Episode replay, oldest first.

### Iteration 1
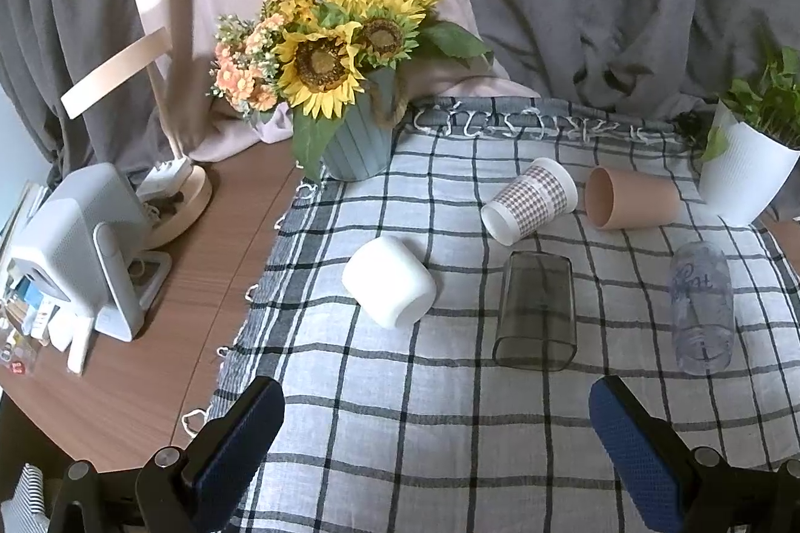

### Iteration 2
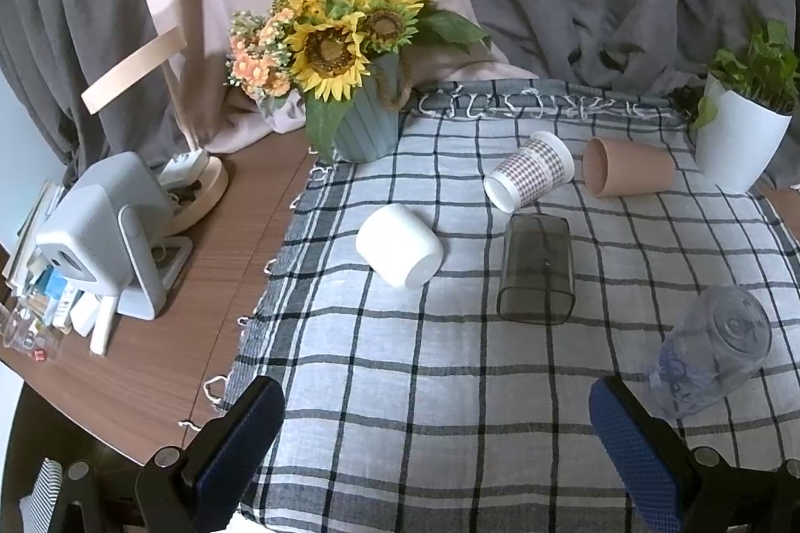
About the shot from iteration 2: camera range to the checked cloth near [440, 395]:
0.302m
